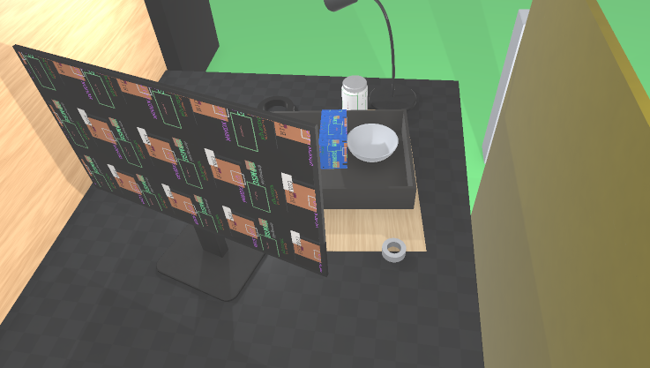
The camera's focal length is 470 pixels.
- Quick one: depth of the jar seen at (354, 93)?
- 1.32 meters
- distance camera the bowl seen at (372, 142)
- 1.32 meters
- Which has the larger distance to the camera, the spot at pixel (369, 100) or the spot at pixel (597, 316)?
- The spot at pixel (369, 100)
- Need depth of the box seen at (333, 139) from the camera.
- 1.13 meters
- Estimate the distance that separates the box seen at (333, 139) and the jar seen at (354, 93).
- 0.25 meters
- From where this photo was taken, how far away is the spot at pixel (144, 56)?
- 1.50 meters
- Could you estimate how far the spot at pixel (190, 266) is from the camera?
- 1.06 meters
